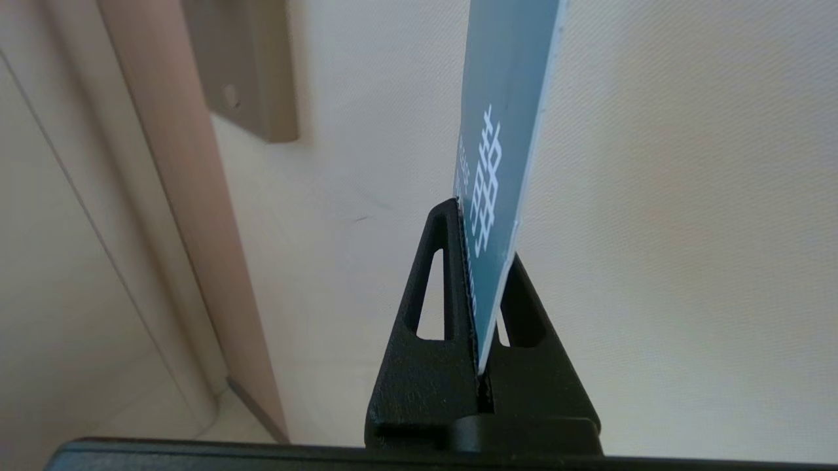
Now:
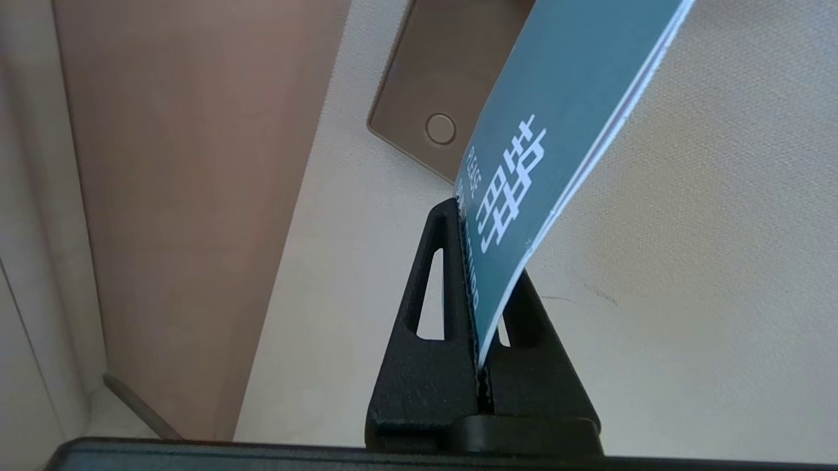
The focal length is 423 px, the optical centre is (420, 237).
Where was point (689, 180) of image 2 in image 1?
[362, 80]
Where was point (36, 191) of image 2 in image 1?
[136, 227]
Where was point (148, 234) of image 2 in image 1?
[207, 248]
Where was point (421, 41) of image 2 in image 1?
[200, 40]
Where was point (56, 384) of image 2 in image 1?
[183, 378]
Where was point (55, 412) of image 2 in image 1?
[187, 401]
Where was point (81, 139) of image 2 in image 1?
[160, 186]
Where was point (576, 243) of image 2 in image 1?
[343, 162]
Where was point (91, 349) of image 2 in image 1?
[206, 352]
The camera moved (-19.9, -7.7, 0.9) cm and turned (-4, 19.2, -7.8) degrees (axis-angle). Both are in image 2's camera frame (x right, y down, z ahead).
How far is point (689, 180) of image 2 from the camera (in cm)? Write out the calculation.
Match in image 1: (362, 80)
Lens distortion: small
Without the rotation = (362, 80) rotated by (4, -19.2, 7.8) degrees = (229, 9)
Shift in x = 229 - 689 = -460 px
Pixels from centre = 229 - 420 = -191 px
Depth = (focal length * move right - pixels from centre * move ahead) / shift = (423 * (-19.9) - (-191) * 0.9) / (-460) = (-8417.7 - (-171.9)) / (-460) = -8245.8 / (-460) = 17.9 cm
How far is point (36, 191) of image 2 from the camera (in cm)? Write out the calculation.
Match in image 1: (136, 227)
Lens distortion: small
Without the rotation = (136, 227) rotated by (4, -19.2, 7.8) degrees = (-138, 122)
Shift in x = -138 - 36 = -174 px
Pixels from centre = -138 - 420 = -558 px
Depth = (focal length * move right - pixels from centre * move ahead) / shift = (423 * (-19.9) - (-558) * 0.9) / (-174) = (-8417.7 - (-502.2)) / (-174) = -7915.5 / (-174) = 45.5 cm
